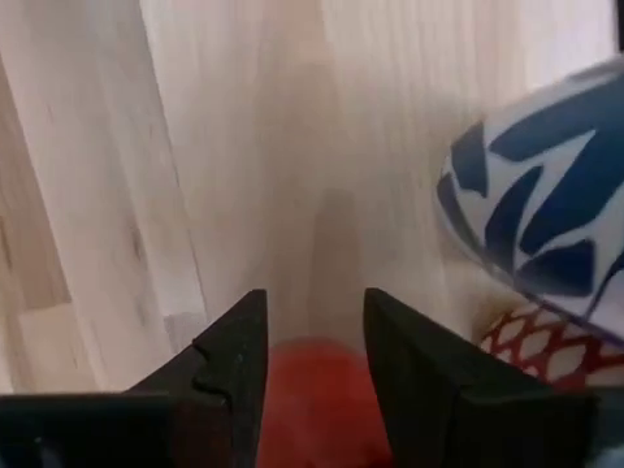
the surface at [222, 261] range from camera	17.9 cm
the surface at [38, 221] range from camera	20.5 cm
the surface at [564, 233] range from camera	10.1 cm
